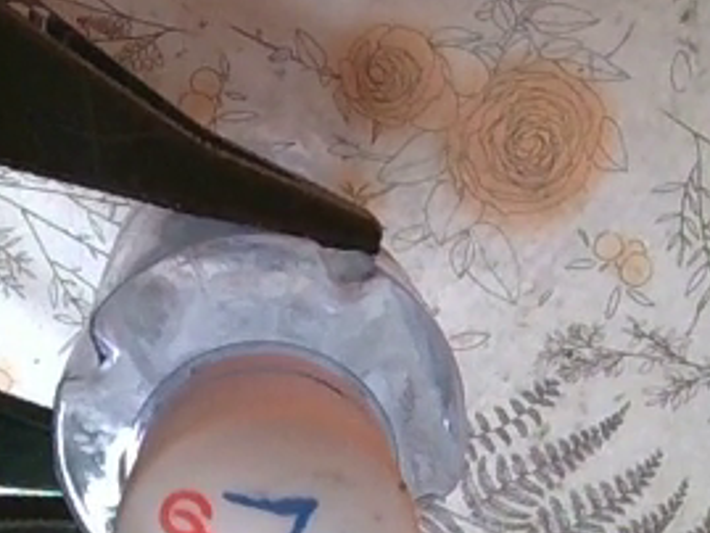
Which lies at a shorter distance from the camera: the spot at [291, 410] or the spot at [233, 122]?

The spot at [291, 410] is in front.

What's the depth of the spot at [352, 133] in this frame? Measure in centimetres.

I'd estimate 28 cm.

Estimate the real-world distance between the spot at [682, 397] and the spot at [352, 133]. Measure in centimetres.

About 12 cm, straight-line.

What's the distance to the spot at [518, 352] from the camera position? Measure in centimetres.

Maybe 30 cm.

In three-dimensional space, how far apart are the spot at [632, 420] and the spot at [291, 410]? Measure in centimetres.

23 cm

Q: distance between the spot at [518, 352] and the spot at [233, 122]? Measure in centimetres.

The distance is about 10 cm.

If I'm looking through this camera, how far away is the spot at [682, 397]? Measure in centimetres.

Estimated at 31 cm.

